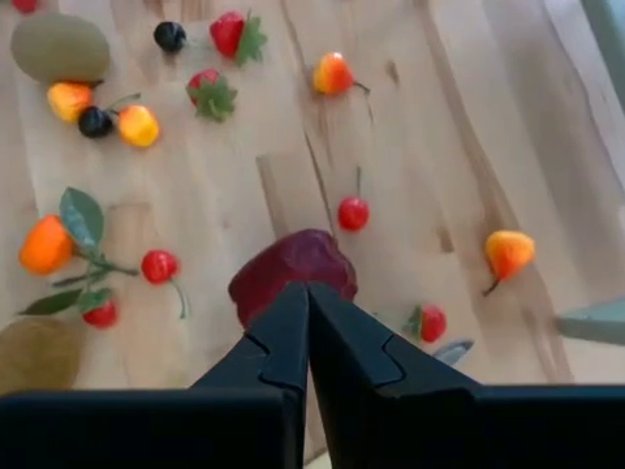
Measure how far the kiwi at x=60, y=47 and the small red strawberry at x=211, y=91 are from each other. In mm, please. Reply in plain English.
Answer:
approx 116 millimetres
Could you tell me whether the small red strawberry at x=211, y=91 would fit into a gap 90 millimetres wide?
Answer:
Yep
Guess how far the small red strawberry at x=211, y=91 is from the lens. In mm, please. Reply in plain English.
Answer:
Maybe 317 millimetres.
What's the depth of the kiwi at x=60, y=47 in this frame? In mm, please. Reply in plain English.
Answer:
Approximately 312 millimetres.
